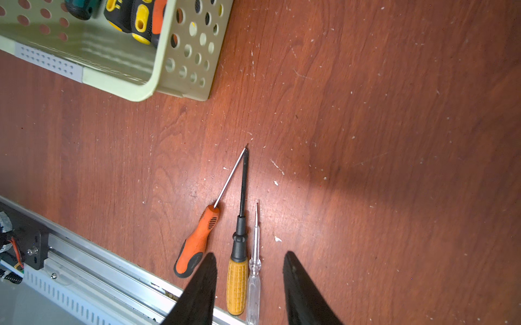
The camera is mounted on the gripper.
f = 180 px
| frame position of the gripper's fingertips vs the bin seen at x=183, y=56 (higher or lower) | lower |
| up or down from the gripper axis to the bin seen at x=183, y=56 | up |
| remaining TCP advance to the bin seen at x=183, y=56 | 3.5 inches |
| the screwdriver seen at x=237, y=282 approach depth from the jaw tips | 2.1 inches |
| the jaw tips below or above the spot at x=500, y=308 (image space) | above |
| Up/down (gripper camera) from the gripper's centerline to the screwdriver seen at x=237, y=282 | down |
